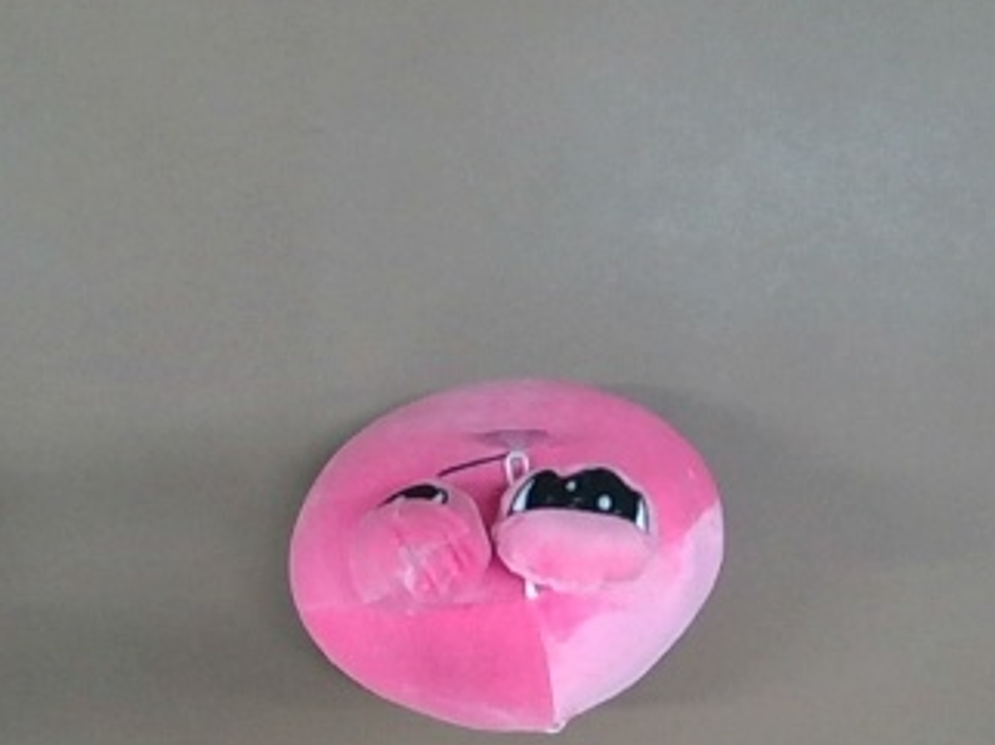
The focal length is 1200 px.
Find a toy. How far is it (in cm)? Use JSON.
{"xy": [508, 548], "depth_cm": 41.5}
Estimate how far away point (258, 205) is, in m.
0.570
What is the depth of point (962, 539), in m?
0.590
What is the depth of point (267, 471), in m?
0.591
